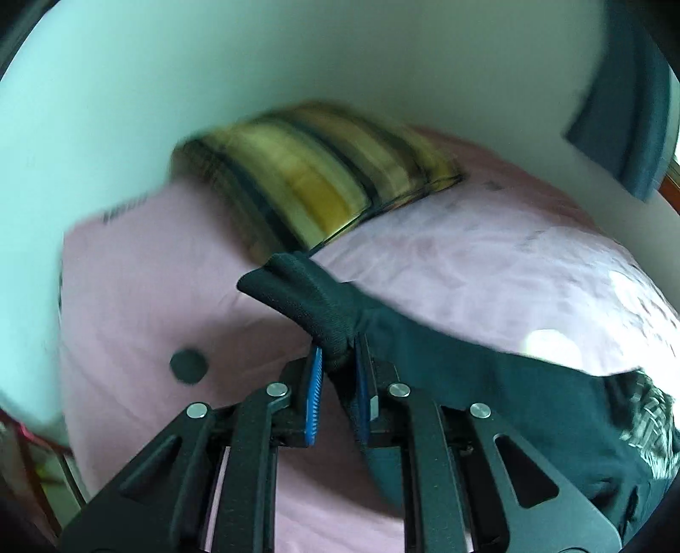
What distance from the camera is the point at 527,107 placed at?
47.7cm

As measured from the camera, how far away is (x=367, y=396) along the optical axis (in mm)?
73

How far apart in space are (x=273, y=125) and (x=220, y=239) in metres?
0.19

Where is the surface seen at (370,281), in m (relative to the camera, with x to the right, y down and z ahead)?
(0.031, 0.006, 0.256)

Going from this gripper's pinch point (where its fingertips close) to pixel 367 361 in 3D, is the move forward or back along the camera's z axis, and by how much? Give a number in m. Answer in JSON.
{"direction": "back", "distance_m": 0.038}

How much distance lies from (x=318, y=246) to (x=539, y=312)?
0.28 metres

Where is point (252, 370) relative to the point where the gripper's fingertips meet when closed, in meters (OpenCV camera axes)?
(-0.066, 0.038, 0.055)

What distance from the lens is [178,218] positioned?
311mm

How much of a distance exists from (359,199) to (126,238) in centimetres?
32.5

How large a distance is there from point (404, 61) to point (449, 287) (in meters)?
0.78

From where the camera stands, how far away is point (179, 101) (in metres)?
0.34

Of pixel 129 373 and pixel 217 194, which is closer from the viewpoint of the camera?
pixel 129 373

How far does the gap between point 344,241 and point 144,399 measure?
0.844 feet

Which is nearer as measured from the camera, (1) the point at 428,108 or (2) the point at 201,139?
(2) the point at 201,139

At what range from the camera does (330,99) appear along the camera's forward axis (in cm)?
56.0

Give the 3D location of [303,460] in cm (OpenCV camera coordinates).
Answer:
(-2.4, 12.6, 14.5)

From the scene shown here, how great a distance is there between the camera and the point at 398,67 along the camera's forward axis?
0.62 m

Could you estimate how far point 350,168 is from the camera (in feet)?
0.97

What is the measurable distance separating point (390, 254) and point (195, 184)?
1.101 ft

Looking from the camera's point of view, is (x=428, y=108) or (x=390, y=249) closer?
(x=390, y=249)

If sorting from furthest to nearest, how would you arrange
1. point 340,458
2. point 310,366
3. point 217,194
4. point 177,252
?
point 217,194 → point 177,252 → point 340,458 → point 310,366

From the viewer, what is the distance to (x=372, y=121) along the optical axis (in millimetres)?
383

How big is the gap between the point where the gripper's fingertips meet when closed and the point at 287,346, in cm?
8.5

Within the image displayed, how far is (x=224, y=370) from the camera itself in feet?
0.60

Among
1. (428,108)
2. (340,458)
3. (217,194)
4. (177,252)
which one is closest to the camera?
(340,458)

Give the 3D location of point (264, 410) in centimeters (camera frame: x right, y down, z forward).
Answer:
(-2.1, 3.8, 6.5)

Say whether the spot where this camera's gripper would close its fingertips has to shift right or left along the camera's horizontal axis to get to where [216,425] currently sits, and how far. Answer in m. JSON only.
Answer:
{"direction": "left", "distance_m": 0.036}
